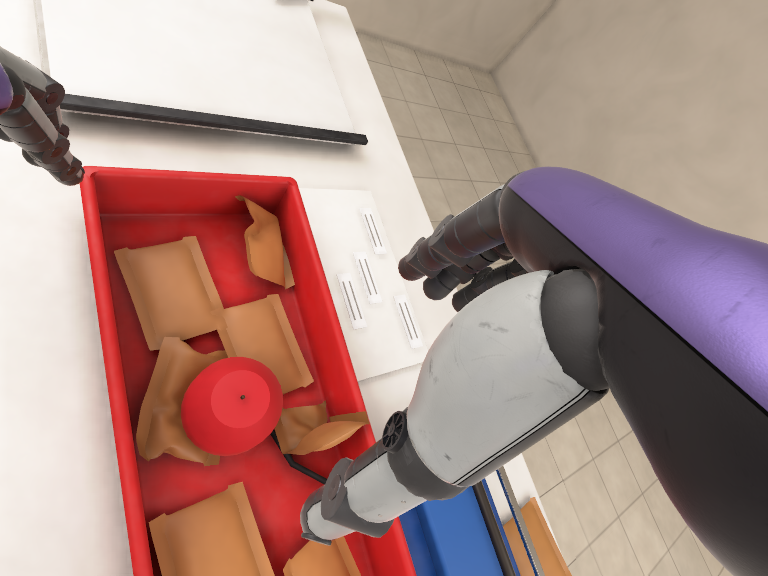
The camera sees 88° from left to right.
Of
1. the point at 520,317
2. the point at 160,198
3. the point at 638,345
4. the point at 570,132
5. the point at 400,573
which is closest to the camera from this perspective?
the point at 638,345

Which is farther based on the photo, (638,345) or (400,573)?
(400,573)

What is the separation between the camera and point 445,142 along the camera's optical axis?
267.2 cm

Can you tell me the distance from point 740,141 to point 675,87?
498mm

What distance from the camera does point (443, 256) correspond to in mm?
286

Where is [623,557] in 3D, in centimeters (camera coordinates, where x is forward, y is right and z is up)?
(201.0, 120.5, -135.6)

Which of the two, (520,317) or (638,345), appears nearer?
(638,345)

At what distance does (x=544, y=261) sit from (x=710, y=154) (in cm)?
294.2

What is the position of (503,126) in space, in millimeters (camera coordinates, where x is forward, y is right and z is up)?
(3190, 954, 1290)

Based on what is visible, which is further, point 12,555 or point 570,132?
point 570,132

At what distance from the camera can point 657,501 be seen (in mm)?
2321

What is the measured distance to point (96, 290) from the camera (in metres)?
0.53

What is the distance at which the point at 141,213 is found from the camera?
2.300 feet

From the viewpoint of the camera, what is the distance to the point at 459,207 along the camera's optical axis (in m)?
2.46

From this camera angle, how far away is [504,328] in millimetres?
126

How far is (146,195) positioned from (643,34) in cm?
310.3

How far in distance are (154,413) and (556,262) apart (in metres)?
0.63

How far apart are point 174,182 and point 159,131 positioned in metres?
0.24

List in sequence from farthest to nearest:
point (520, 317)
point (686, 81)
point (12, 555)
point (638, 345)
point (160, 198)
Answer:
1. point (686, 81)
2. point (160, 198)
3. point (12, 555)
4. point (520, 317)
5. point (638, 345)

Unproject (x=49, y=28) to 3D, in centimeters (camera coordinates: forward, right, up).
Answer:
(73.1, -61.2, 47.5)

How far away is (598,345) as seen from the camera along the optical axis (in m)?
0.11

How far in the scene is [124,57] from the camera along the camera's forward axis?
0.79 meters

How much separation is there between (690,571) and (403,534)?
2.63m
